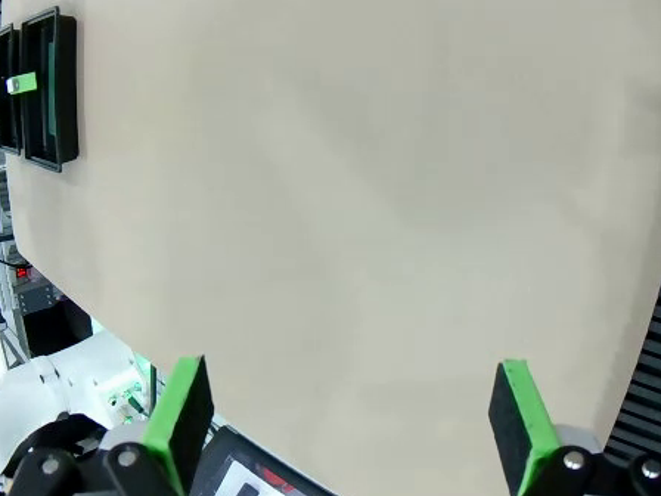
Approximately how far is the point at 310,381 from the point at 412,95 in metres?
0.214

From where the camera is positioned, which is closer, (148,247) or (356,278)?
(356,278)

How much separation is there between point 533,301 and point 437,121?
103 millimetres

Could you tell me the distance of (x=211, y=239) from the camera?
41.3 centimetres

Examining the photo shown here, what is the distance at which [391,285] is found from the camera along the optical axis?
12.08 inches

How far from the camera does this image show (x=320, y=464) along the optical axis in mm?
396

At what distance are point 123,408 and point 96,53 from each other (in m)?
0.623

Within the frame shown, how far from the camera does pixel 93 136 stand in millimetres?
522

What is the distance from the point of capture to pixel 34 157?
2.067ft

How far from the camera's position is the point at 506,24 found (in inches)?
8.78

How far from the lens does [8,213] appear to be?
64.61 inches

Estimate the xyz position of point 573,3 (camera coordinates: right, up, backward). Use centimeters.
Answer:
(10.6, 10.7, -20.0)

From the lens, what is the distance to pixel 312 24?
298 millimetres

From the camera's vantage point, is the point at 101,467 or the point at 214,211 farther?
the point at 214,211

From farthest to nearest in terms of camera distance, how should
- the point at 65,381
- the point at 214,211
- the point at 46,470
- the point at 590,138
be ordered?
the point at 65,381, the point at 214,211, the point at 590,138, the point at 46,470

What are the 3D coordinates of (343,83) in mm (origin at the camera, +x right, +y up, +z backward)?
(7, 94, -294)

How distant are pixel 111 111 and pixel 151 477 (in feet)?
1.541

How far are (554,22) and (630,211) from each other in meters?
0.091

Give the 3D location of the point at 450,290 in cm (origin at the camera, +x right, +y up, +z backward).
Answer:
(6.4, -2.3, -28.0)

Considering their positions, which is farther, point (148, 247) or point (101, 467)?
point (148, 247)

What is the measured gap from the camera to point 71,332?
2451 mm

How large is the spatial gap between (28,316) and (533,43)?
257.8 centimetres

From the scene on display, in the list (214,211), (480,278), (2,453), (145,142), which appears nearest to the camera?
(480,278)
